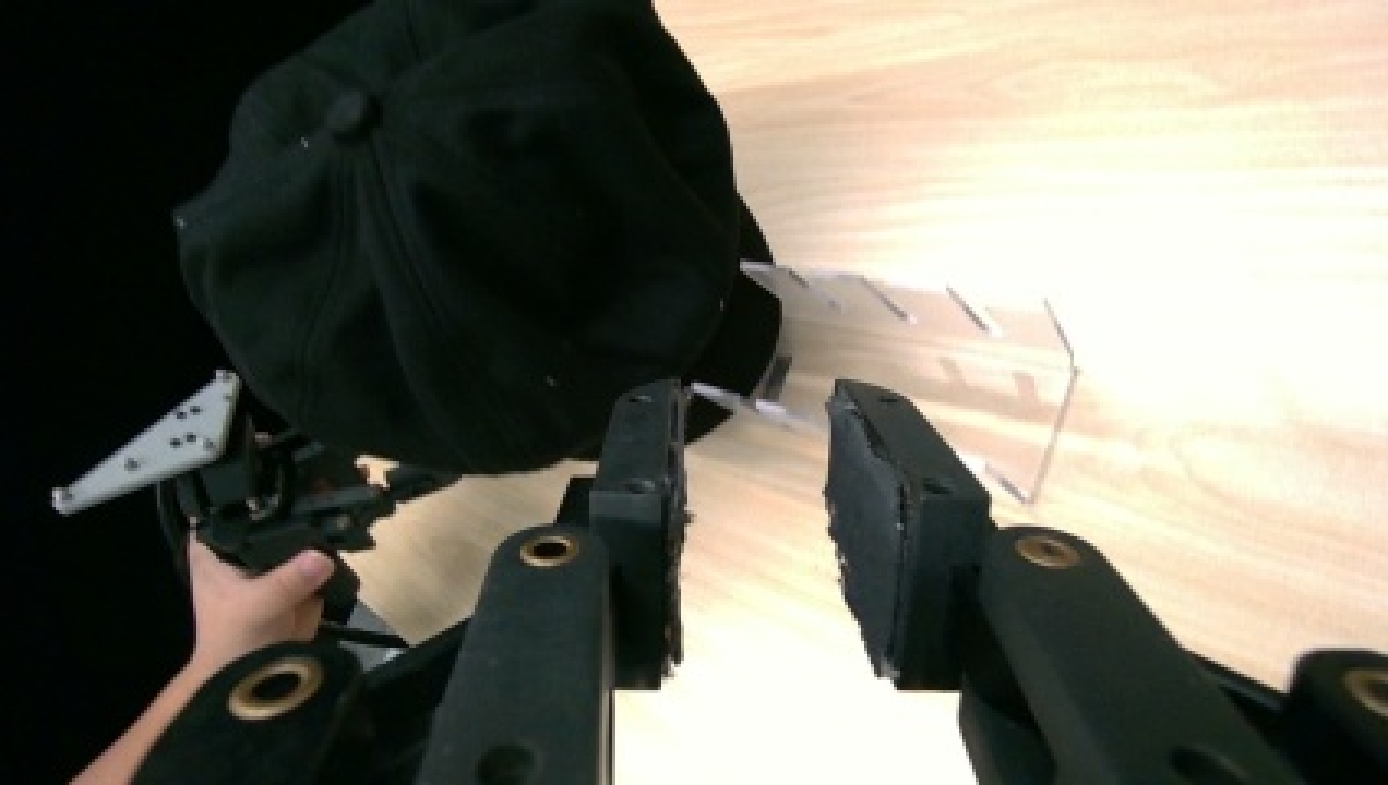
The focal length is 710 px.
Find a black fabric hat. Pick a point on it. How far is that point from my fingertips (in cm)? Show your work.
Where the fingertips would meet: pixel (748, 446), depth: about 11.2 cm
Black fabric hat: pixel (469, 227), depth: about 22.5 cm
Ahead = object depth - fingertip depth = 22.5 - 11.2 = 11.3 cm
Right of the fingertips: about -7.9 cm
Down from the fingertips: about -6.1 cm
Distance = sqrt(ahead^2 + right^2 + down^2) = sqrt(11.3^2 + (-7.9)^2 + (-6.1)^2) = 15.1 cm
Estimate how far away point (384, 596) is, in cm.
54.8
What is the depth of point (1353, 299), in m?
0.258
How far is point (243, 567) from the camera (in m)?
0.376
